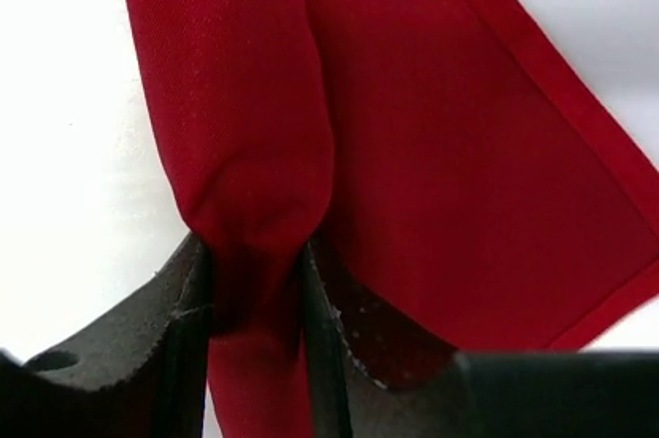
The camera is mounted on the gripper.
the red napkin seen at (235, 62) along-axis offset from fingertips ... 1.4 cm.
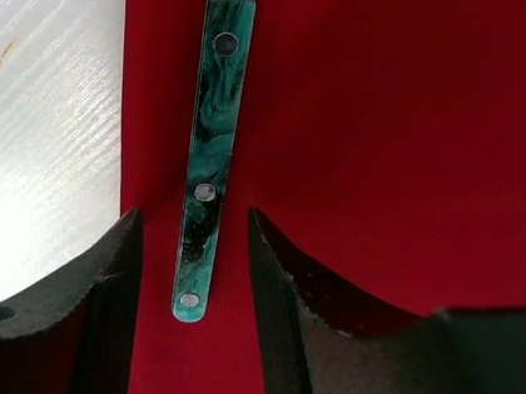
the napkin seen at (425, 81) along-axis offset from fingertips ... 1.9 cm.
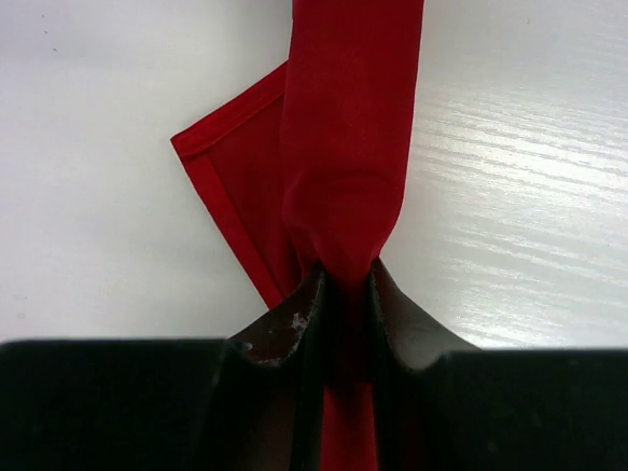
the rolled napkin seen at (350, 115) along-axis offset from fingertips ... 2.2 cm.
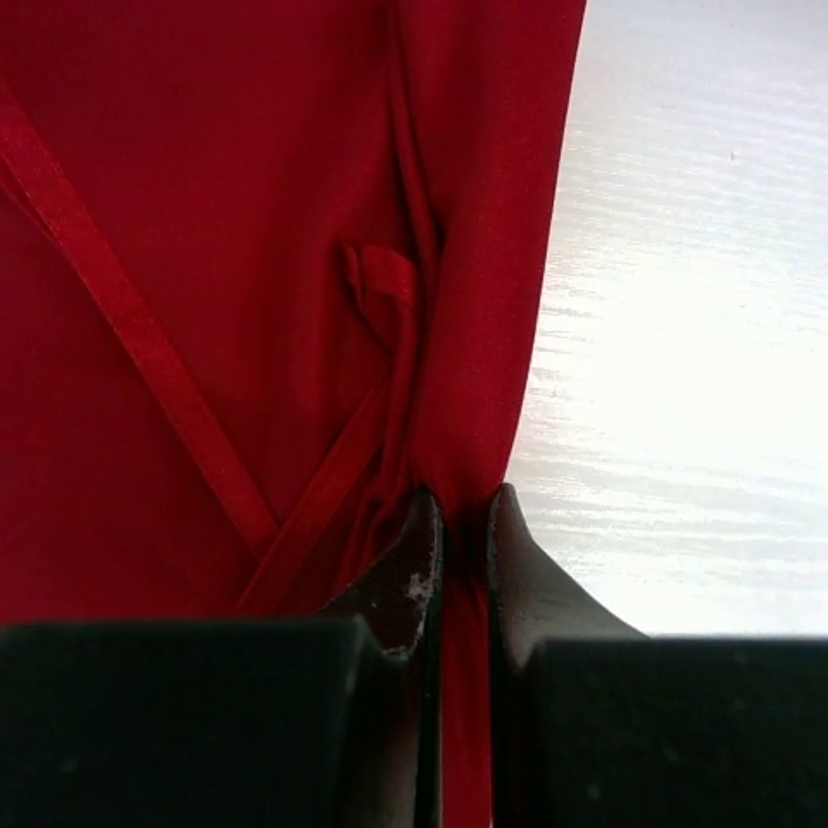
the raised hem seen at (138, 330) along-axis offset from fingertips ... 2.9 cm.
